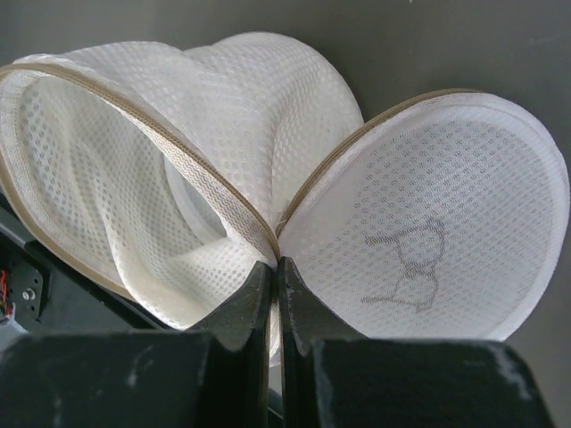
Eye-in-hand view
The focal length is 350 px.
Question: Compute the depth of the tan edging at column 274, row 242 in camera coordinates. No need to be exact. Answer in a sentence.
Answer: From where the picture was taken, the tan edging at column 274, row 242 is about 13cm away.

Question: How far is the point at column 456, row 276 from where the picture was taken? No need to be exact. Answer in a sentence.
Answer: Relative to the camera, the point at column 456, row 276 sits at a depth of 18cm.

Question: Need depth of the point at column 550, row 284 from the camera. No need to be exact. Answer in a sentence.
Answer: The range from the camera to the point at column 550, row 284 is 20cm.

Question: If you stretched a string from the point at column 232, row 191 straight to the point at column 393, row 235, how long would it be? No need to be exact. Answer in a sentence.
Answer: The vector from the point at column 232, row 191 to the point at column 393, row 235 has a length of 9cm.

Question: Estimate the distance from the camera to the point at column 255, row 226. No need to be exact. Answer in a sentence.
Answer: The point at column 255, row 226 has a depth from the camera of 13cm.

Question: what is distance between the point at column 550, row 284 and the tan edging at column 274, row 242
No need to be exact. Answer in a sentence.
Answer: The distance separating the point at column 550, row 284 and the tan edging at column 274, row 242 is roughly 17cm.

